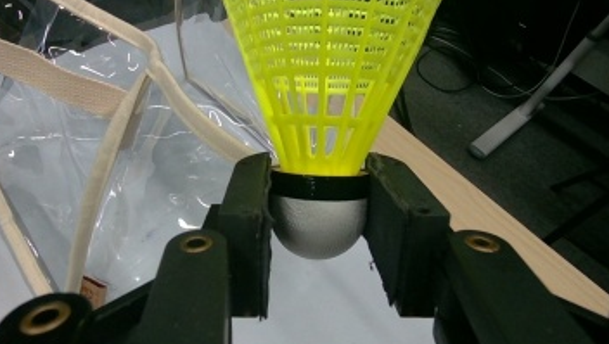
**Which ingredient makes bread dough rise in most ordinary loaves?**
Yeast

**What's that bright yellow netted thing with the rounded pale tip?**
A badminton shuttlecock

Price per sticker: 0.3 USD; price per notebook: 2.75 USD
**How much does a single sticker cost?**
0.3 USD

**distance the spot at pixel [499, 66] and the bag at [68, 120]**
approx. 174.6 cm

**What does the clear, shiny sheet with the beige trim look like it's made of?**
Plastic

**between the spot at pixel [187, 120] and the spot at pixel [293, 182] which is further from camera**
the spot at pixel [187, 120]

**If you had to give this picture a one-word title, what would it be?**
Gripped

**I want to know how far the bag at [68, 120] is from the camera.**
approx. 35.6 cm

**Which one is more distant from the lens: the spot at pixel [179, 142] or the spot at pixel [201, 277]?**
the spot at pixel [179, 142]

